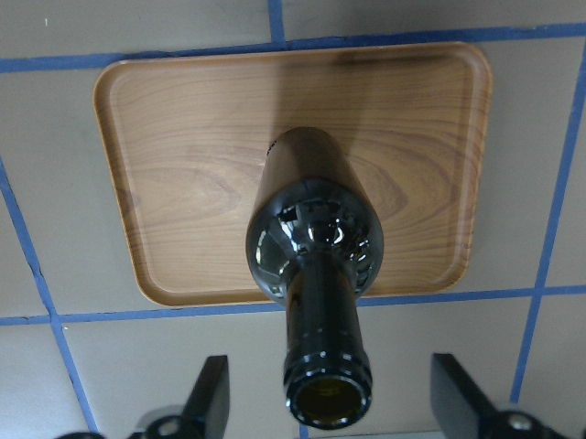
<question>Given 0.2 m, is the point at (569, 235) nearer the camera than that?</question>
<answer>no</answer>
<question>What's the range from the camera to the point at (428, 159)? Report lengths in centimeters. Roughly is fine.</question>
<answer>37 cm</answer>
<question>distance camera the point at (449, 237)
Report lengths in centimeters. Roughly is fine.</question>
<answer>40 cm</answer>
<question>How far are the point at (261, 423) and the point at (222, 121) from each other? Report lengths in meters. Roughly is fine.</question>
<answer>0.35 m</answer>
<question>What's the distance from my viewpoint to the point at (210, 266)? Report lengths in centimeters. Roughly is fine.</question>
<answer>41 cm</answer>
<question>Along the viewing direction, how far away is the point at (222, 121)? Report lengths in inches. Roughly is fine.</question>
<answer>14 in</answer>
